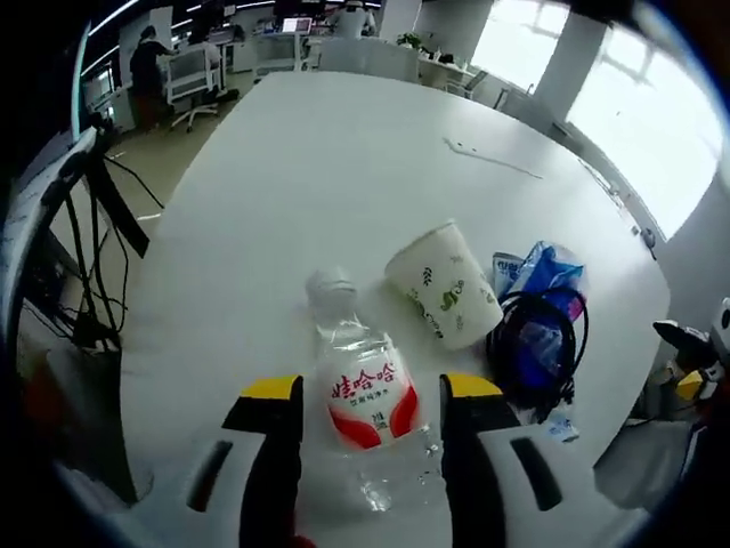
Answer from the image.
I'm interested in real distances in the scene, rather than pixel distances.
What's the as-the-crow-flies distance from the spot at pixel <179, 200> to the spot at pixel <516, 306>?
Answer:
~15.0 in
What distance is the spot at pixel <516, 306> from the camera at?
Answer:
~7.1 in
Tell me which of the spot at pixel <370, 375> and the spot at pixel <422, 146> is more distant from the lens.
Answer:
The spot at pixel <422, 146>
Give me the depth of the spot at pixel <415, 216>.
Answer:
~10.5 in
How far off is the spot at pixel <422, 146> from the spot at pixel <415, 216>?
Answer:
~7.7 in
